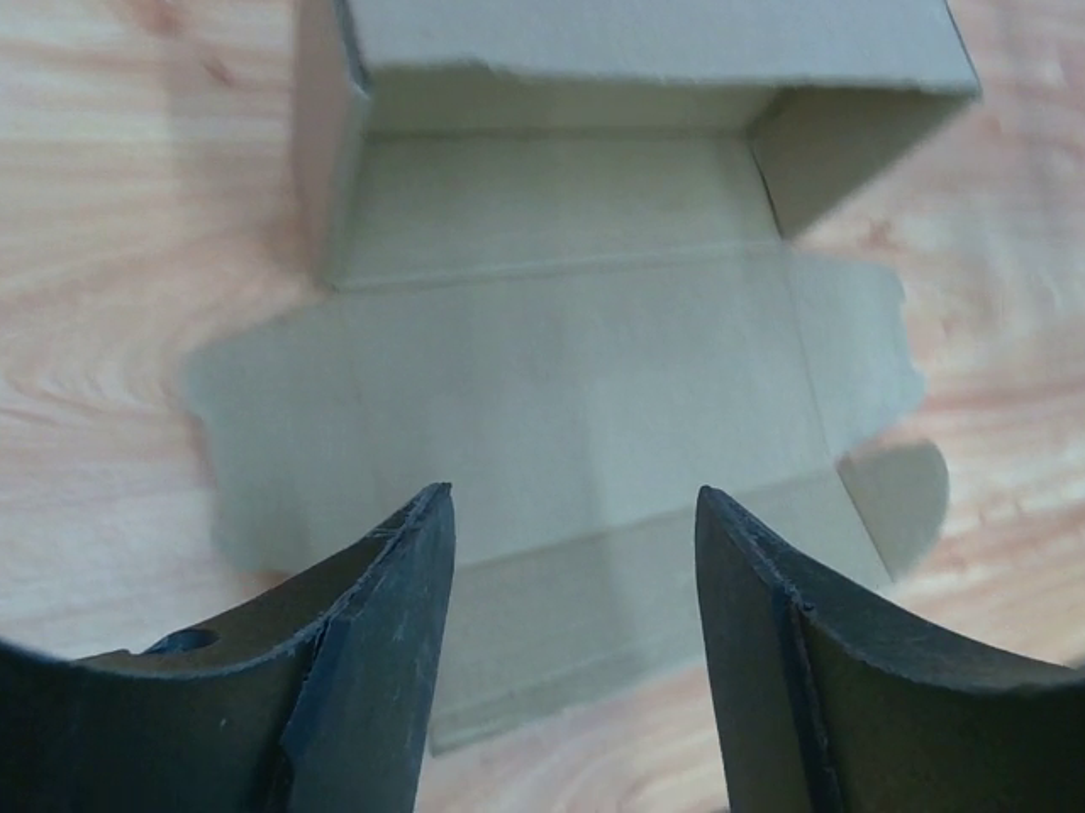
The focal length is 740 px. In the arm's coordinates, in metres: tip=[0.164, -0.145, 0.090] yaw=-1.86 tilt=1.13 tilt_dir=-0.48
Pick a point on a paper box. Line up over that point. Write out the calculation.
Paper box: pixel (585, 354)
Going straight down, the gripper lands at: (468, 520)
Error right in the image ≈ 0.038 m
Error up in the image ≈ 0.057 m
Image right, in the arm's axes = (cos(yaw), sin(yaw)) = (cos(-1.86), sin(-1.86)) = (-0.285, -0.958)
Image up, in the arm's axes = (-sin(yaw), cos(yaw)) = (0.958, -0.285)
Move = error right · image right + error up · image up = 0.038 · (-0.285, -0.958) + 0.057 · (0.958, -0.285) = (0.044, -0.053) m
Target = tip + move = (0.164, -0.145) + (0.044, -0.053) = (0.208, -0.198) m
Distance to move = √(0.044² + (-0.053)²) = 0.069 m
Already lined up (within 0.02 m)? 0.069 ≥ 0.02, so no
